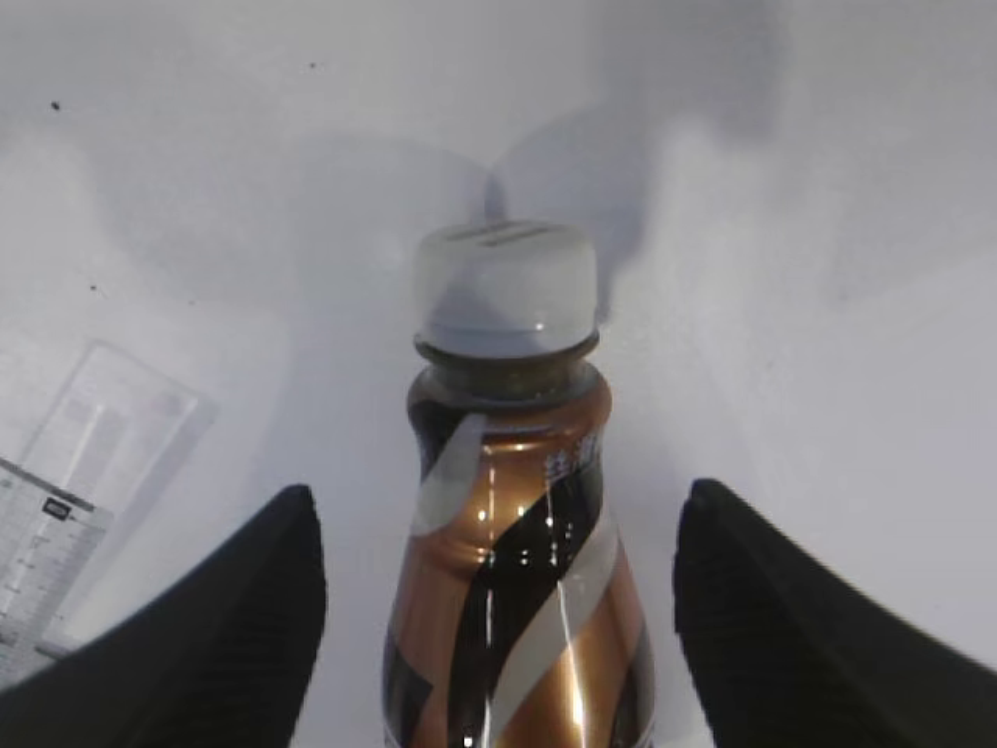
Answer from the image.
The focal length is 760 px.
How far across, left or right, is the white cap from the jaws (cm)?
0.2 centimetres to the right.
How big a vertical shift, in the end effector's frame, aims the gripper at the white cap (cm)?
3.1 centimetres up.
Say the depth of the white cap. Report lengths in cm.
12.1 centimetres.
